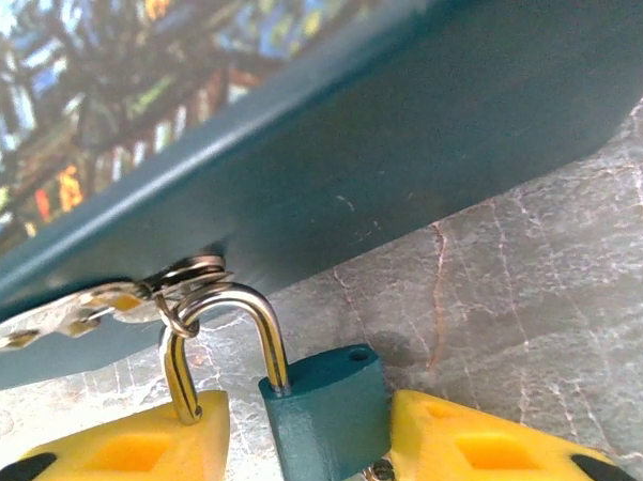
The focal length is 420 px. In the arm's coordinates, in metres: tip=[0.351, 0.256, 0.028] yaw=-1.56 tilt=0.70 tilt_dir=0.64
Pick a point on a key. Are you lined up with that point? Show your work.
Key: at (382, 471)
Where the gripper would land if lowered vertically: (312, 410)
Offset right in the picture ≈ 0.013 m
Offset up in the picture ≈ -0.015 m
Picture right, in the arm's axes = (cos(yaw), sin(yaw)) = (cos(-1.56), sin(-1.56)) = (0.011, -1.000)
Picture up, in the arm's axes = (-sin(yaw), cos(yaw)) = (1.000, 0.011)
Move = offset right · picture right + offset up · picture up = 0.013 · (0.011, -1.000) + (-0.015) · (1.000, 0.011) = (-0.015, -0.013) m
Goal = tip + move = (0.351, 0.256) + (-0.015, -0.013) = (0.336, 0.243) m
Length of the move = √((-0.015)² + (-0.013)²) = 0.01985 m
Lined up (within 0.02 m)? 0.01985 < 0.02, so yes
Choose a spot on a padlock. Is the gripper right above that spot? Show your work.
Padlock: at (325, 412)
Where the gripper would land if lowered vertically: (312, 410)
Offset right in the picture ≈ 0.008 m
Offset up in the picture ≈ 0.004 m
Picture right, in the arm's axes = (cos(yaw), sin(yaw)) = (cos(-1.56), sin(-1.56)) = (0.011, -1.000)
Picture up, in the arm's axes = (-sin(yaw), cos(yaw)) = (1.000, 0.011)
Move = offset right · picture right + offset up · picture up = 0.008 · (0.011, -1.000) + 0.004 · (1.000, 0.011) = (0.004, -0.008) m
Goal = tip + move = (0.351, 0.256) + (0.004, -0.008) = (0.355, 0.248) m
Length of the move = √(0.004² + (-0.008)²) = 0.009 m
Lined up (within 0.02 m)? 0.009 < 0.02, so yes
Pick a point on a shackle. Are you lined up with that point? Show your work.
Shackle: at (231, 299)
Where the gripper would land if lowered vertically: (312, 410)
Offset right in the picture ≈ -0.002 m
Offset up in the picture ≈ 0.026 m
Picture right, in the arm's axes = (cos(yaw), sin(yaw)) = (cos(-1.56), sin(-1.56)) = (0.011, -1.000)
Picture up, in the arm's axes = (-sin(yaw), cos(yaw)) = (1.000, 0.011)
Move = offset right · picture right + offset up · picture up = -0.002 · (0.011, -1.000) + 0.026 · (1.000, 0.011) = (0.026, 0.002) m
Goal = tip + move = (0.351, 0.256) + (0.026, 0.002) = (0.377, 0.258) m
Length of the move = √(0.026² + 0.002²) = 0.026 m
Lined up (within 0.02 m)? 0.026 ≥ 0.02, so no
